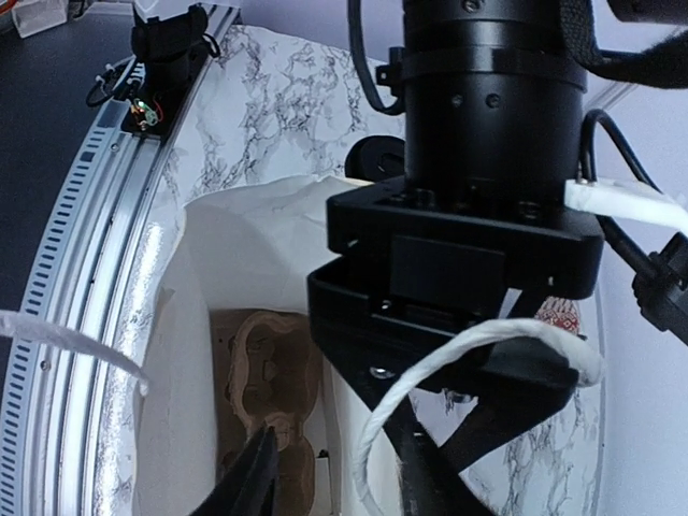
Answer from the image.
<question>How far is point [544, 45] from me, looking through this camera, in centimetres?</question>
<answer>7.2 centimetres or so.</answer>
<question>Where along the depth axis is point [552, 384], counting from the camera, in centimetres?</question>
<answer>Close to 6.5 centimetres.</answer>
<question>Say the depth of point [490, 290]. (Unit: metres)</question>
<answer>About 0.074 metres.</answer>
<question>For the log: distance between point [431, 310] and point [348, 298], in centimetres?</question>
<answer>approx 1.9 centimetres</answer>
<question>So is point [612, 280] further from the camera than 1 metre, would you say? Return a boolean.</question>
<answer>False</answer>
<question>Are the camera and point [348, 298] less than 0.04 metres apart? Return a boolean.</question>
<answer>False</answer>
